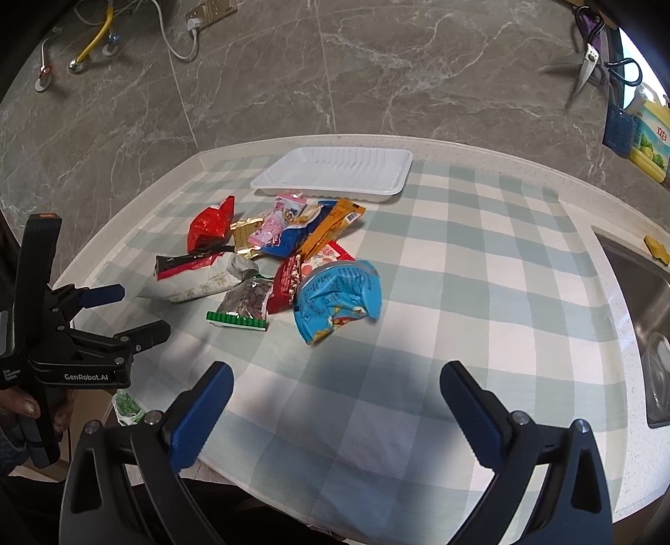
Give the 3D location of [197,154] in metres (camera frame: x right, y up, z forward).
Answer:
(-0.432, 0.426, 0.634)

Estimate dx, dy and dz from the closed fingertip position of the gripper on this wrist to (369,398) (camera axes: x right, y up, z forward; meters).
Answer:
(0.025, -0.049, 0.065)

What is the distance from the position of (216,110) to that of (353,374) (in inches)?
28.40

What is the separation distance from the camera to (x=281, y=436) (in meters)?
0.180

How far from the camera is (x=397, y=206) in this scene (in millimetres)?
370

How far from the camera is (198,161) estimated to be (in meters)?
0.642

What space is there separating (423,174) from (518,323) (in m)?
0.341

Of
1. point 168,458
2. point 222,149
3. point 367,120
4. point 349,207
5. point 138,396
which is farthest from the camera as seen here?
point 222,149

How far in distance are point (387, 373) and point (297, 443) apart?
3.68 inches

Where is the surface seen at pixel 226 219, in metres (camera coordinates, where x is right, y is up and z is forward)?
(-0.167, 0.110, 0.356)

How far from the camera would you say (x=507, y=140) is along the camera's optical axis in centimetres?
36.5

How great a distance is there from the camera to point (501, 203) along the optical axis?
36.1cm

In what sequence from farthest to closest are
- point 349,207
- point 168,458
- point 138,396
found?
point 349,207 > point 138,396 > point 168,458

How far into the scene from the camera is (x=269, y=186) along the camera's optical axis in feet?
1.355

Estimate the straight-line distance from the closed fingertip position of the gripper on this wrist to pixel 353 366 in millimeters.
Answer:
91

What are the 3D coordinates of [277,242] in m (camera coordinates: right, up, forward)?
(-0.072, 0.060, 0.301)

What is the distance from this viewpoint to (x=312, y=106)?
45.8 cm

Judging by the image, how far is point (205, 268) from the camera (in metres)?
0.282

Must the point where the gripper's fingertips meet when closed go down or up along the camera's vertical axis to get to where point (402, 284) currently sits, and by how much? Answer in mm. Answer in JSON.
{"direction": "up", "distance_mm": 44}

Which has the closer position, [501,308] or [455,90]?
[501,308]

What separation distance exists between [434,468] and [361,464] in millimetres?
55

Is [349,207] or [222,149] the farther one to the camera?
[222,149]

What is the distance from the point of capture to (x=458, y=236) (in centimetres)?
31.1

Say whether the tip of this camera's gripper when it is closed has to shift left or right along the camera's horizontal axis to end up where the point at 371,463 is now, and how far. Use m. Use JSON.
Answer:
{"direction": "right", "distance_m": 0.024}

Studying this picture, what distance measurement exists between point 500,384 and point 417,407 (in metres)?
0.079

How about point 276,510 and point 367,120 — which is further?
point 367,120

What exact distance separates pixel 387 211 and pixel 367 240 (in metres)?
0.075
